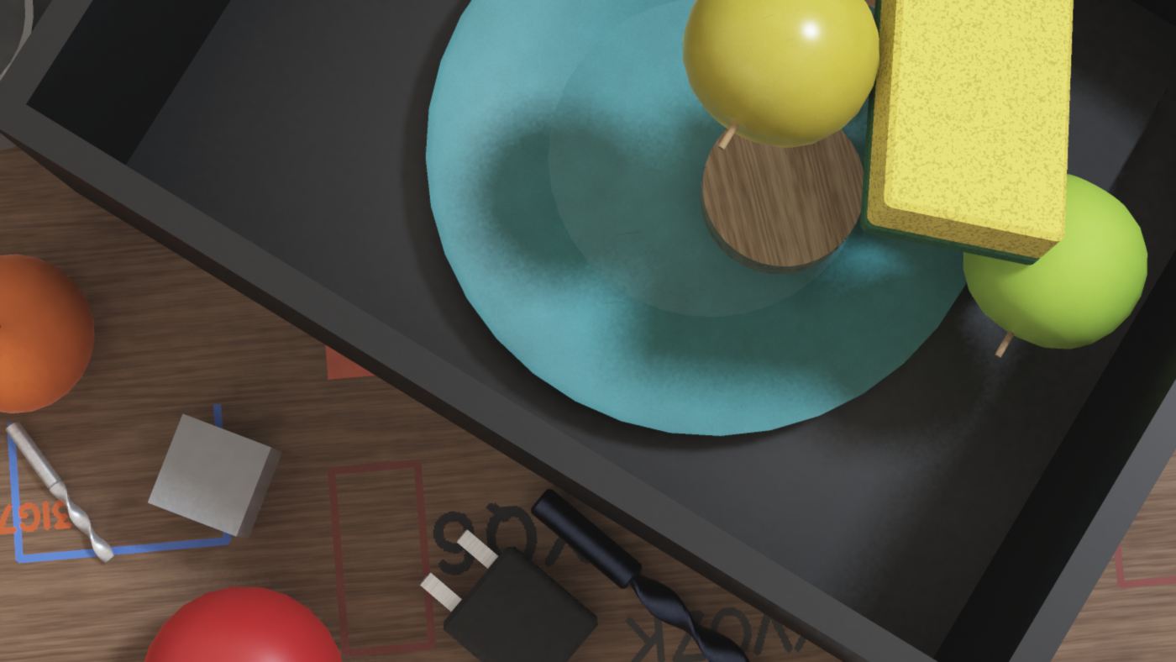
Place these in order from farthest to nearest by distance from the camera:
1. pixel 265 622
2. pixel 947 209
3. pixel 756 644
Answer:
1. pixel 756 644
2. pixel 265 622
3. pixel 947 209

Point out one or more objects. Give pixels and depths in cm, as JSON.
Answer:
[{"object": "charger", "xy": [512, 610], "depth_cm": 99.4}, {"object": "block", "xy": [214, 476], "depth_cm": 98.6}]

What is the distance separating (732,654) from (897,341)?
0.454 ft

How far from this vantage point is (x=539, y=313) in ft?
3.323

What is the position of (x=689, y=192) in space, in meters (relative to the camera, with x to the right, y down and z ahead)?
(0.040, -0.055, 1.027)

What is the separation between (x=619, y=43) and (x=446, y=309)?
128mm

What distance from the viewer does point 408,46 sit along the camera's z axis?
1.037 metres

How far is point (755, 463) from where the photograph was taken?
1.021 metres

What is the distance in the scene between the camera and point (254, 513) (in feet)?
3.321

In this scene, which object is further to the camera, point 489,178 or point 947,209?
point 489,178

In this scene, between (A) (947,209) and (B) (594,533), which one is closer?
(A) (947,209)

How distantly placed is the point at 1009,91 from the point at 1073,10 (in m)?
0.168

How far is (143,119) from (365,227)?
0.097m

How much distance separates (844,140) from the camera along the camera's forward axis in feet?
3.293

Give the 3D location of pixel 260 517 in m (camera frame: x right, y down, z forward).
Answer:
(-0.130, 0.074, 1.021)

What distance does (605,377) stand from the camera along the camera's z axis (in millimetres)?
1009

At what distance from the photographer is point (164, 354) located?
40.45 inches

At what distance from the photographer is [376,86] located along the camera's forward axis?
40.76 inches
